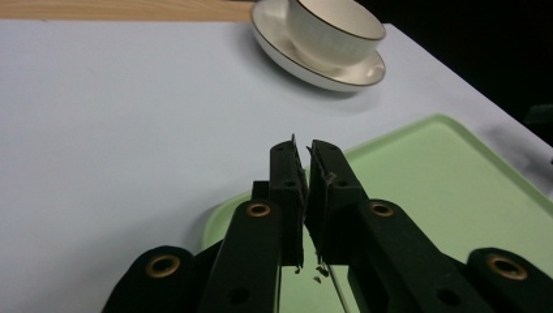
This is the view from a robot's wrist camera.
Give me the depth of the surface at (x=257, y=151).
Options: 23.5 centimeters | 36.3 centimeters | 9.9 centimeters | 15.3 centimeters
23.5 centimeters
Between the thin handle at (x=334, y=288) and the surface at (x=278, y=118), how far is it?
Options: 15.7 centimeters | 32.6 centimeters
15.7 centimeters
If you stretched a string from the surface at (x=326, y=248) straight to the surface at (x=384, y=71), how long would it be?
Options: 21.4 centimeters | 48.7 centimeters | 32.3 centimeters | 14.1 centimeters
32.3 centimeters
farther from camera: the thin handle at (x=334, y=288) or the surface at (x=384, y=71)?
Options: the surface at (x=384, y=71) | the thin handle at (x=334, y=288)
the surface at (x=384, y=71)
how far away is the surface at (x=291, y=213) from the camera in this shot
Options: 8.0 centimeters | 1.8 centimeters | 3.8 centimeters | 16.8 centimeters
8.0 centimeters
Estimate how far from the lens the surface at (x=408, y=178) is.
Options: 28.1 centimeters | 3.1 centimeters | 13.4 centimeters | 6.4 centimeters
28.1 centimeters
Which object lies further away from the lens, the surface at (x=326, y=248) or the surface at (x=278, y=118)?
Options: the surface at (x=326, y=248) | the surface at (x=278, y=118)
the surface at (x=278, y=118)
